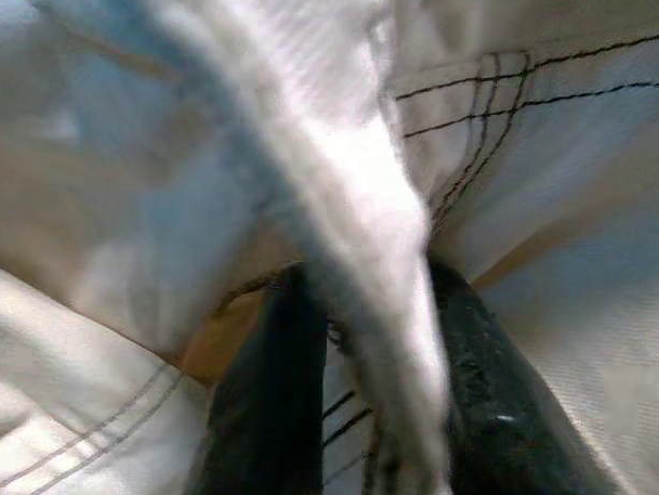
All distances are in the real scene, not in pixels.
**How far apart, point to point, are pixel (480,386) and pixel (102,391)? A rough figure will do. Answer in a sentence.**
It's about 8 centimeters.

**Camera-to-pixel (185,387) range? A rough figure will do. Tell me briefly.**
Roughly 10 centimeters.

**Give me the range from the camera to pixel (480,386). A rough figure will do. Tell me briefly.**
Depth: 6 centimeters.

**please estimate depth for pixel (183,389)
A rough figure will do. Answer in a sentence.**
I'd estimate 10 centimeters.

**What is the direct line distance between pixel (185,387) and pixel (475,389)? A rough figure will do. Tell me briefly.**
About 7 centimeters, straight-line.

